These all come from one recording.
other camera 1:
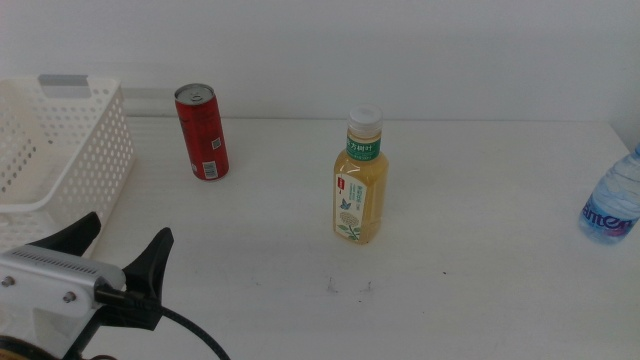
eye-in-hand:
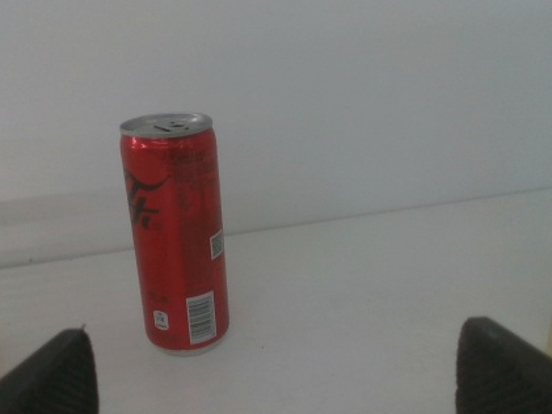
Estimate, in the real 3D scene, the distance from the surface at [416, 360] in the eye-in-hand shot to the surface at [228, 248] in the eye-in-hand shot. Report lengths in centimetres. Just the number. 20.7
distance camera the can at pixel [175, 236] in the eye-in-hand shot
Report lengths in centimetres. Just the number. 33.3
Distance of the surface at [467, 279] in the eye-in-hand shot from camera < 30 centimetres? No.
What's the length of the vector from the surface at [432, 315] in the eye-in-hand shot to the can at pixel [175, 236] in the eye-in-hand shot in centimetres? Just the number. 20.2
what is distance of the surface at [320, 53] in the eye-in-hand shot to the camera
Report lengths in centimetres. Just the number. 51.0
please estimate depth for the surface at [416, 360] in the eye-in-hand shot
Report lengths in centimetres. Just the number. 37.8
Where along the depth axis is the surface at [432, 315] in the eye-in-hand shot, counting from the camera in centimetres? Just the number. 42.7
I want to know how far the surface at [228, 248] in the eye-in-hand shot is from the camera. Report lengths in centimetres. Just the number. 52.7
